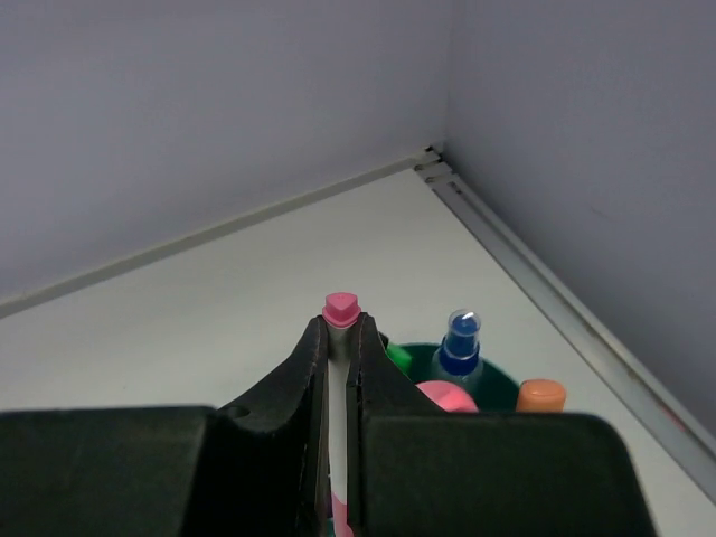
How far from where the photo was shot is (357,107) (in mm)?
523

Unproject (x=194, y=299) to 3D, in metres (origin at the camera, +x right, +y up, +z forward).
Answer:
(-0.172, -0.028, 0.457)

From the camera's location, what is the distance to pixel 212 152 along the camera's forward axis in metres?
0.48

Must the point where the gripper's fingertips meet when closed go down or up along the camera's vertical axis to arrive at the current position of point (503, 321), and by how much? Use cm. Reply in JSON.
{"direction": "down", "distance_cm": 2.8}

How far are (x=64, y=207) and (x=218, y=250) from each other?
0.524ft

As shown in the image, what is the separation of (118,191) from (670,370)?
0.56 meters

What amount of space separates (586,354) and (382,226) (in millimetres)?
248

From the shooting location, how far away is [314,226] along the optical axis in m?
0.52

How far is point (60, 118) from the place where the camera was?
0.40m

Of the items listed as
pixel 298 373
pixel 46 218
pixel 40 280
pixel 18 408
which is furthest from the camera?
pixel 40 280

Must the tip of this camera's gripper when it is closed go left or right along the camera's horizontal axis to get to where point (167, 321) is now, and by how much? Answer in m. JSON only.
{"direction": "left", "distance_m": 0.188}

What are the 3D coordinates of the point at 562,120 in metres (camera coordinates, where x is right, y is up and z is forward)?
(0.188, 0.141, 0.408)

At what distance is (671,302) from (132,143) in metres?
0.52

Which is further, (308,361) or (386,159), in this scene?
(386,159)

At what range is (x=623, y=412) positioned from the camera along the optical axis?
0.36m

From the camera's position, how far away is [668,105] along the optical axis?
30.9 cm

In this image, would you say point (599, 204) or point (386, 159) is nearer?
point (599, 204)

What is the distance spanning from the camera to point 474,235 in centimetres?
50.7

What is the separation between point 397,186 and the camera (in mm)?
558

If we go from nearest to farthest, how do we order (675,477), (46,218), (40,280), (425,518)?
(425,518) → (675,477) → (46,218) → (40,280)

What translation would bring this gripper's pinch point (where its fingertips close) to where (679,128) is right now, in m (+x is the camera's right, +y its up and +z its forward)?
(0.230, 0.121, 0.159)

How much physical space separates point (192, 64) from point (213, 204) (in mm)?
163

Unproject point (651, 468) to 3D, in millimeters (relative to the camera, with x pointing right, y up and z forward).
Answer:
(218, -147, 328)

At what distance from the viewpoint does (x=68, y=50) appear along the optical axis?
366mm

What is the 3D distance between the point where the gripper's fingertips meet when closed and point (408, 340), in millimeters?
271

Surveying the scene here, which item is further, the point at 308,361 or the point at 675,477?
the point at 675,477

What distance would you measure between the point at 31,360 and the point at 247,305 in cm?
21.0
